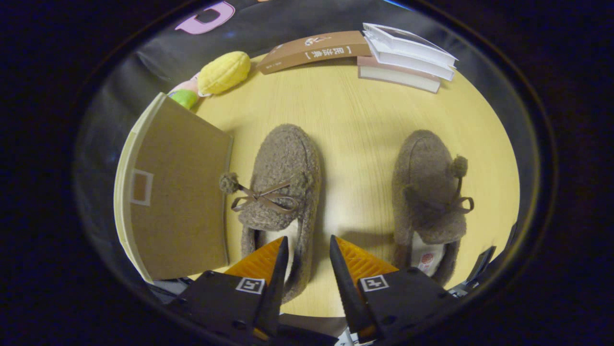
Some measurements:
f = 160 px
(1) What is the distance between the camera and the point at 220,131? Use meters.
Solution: Roughly 0.243 m.
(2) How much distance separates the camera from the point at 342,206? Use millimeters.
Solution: 198 mm, roughly.
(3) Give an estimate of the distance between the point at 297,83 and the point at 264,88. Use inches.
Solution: Best guess: 3.3 in.
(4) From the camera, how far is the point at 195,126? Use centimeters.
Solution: The depth is 18.3 cm.
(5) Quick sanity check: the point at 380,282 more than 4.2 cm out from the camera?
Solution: Yes
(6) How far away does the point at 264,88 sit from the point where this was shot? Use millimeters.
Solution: 303 mm from the camera.
